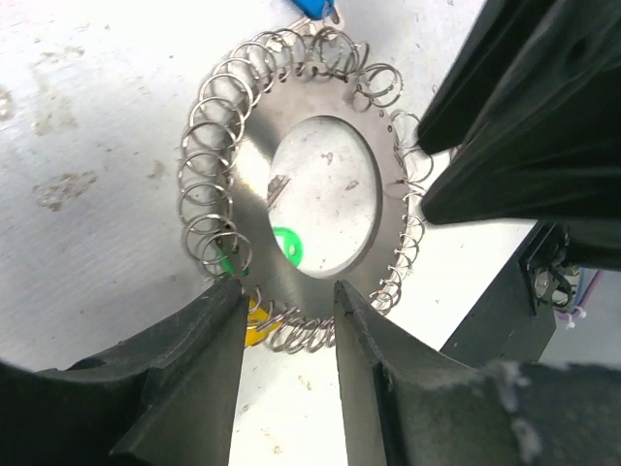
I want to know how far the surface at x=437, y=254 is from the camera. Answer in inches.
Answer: 12.1 inches.
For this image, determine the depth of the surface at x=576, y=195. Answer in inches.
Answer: 5.5 inches.
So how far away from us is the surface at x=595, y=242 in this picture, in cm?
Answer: 41.8 centimeters.
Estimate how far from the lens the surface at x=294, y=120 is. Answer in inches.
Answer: 8.4 inches.
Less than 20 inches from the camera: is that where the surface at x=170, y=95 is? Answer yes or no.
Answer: Yes.
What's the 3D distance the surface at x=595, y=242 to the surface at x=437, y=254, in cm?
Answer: 22.0 centimeters.
